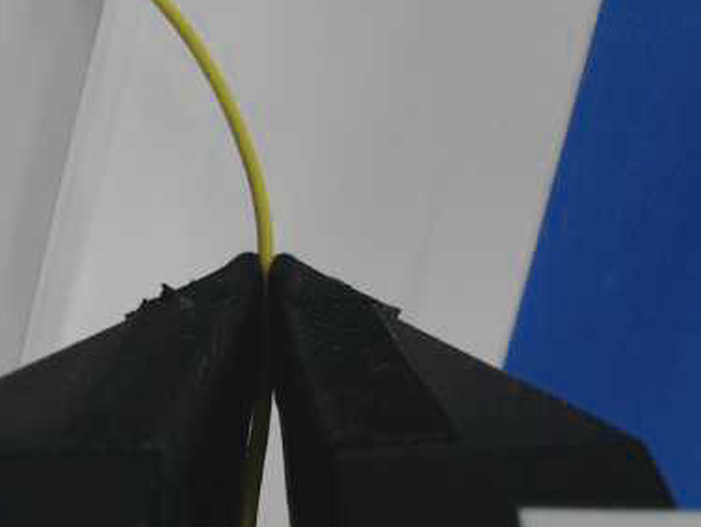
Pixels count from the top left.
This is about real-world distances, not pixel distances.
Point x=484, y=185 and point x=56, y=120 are 82 mm apart.
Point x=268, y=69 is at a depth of 215 mm.
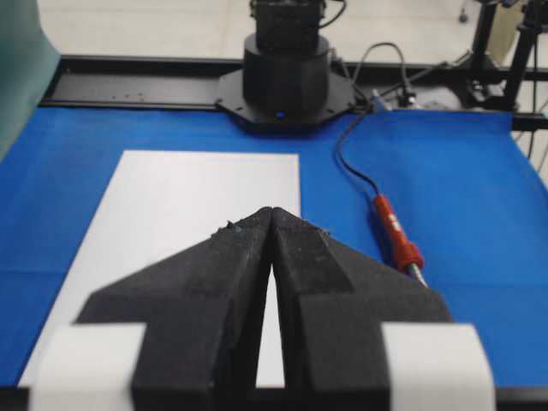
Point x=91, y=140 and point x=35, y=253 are 208 mm apart.
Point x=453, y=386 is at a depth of 64 mm.
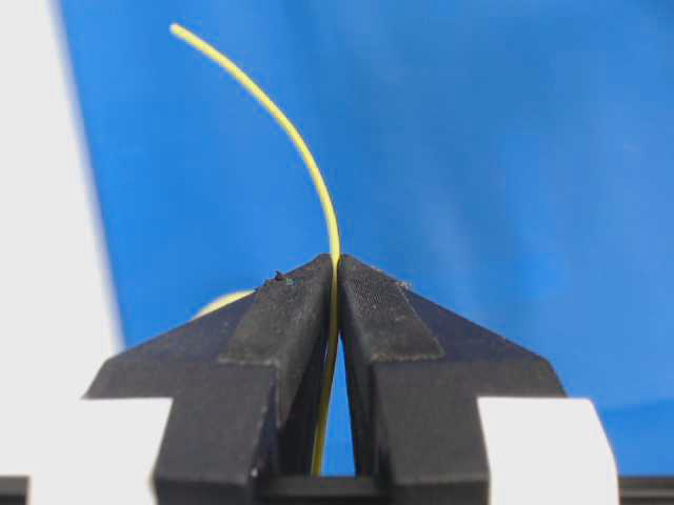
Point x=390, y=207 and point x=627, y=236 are 106 mm apart.
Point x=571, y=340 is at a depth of 288 mm.
